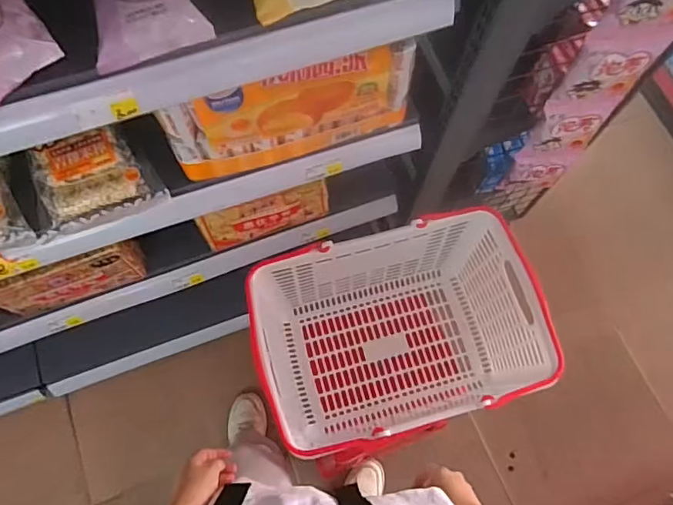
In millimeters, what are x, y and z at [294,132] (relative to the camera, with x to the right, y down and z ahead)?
(-56, -160, 691)

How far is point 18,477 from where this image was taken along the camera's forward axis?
1.212 m

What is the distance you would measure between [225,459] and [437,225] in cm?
47.5

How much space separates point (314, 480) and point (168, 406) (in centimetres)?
43.1

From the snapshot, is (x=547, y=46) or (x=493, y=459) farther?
(x=493, y=459)

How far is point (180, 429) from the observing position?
1366 millimetres

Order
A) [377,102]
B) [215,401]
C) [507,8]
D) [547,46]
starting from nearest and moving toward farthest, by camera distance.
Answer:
[507,8] → [377,102] → [547,46] → [215,401]

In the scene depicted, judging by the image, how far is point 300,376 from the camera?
3.082 feet

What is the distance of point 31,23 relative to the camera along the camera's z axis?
0.442 metres

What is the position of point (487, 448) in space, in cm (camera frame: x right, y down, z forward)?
(37.4, 48.5, 128.4)

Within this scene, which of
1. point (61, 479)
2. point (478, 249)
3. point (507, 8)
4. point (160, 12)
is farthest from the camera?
point (61, 479)

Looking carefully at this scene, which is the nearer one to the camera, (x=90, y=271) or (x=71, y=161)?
(x=71, y=161)

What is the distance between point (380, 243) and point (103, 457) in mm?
923

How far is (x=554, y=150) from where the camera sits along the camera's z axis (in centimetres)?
83.9

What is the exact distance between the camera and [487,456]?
4.214ft

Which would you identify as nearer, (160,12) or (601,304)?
(160,12)

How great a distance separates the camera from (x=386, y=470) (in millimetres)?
1325

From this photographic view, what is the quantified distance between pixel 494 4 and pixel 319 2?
198 millimetres

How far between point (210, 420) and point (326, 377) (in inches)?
23.14

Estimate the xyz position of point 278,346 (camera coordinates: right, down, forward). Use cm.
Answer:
(-10.6, 17.3, 95.1)

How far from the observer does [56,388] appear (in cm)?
118.9

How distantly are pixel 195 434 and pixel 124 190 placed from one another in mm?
891

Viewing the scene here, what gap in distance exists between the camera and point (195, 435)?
1375mm
